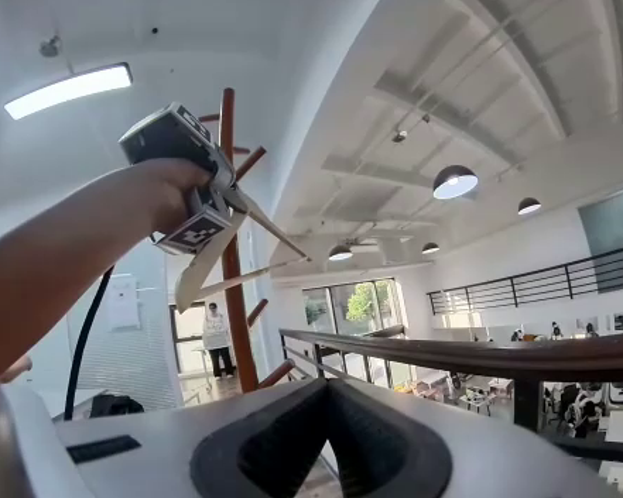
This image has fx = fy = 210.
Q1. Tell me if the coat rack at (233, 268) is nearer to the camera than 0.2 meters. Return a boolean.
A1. False

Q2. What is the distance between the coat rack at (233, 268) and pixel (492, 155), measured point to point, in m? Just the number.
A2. 5.50

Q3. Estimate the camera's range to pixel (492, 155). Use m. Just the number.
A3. 3.55

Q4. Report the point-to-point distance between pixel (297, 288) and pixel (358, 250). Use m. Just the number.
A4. 1.96

